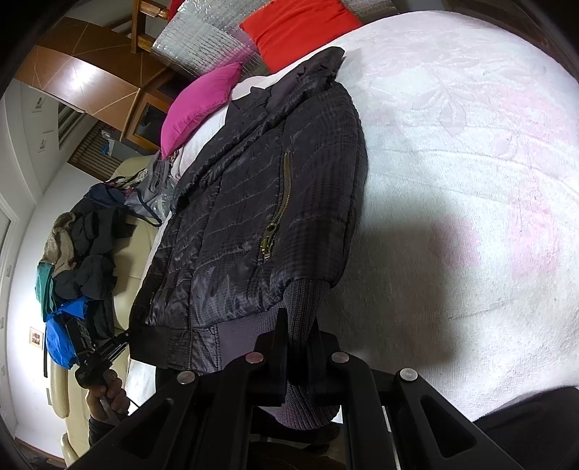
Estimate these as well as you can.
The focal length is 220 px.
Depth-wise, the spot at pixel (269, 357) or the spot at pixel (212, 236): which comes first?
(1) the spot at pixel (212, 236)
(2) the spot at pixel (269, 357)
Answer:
2
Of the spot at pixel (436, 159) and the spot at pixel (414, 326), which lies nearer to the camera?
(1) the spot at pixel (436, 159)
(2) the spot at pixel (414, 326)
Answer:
2
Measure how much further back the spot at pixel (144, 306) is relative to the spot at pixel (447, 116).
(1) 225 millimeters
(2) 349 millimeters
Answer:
1
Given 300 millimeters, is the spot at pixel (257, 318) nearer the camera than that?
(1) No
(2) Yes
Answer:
2
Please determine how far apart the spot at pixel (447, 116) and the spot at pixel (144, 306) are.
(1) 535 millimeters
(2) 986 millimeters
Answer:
1
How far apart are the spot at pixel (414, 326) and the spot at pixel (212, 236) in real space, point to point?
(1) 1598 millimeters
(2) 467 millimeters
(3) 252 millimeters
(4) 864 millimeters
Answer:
3
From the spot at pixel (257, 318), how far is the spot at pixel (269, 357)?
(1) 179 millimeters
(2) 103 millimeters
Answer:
2
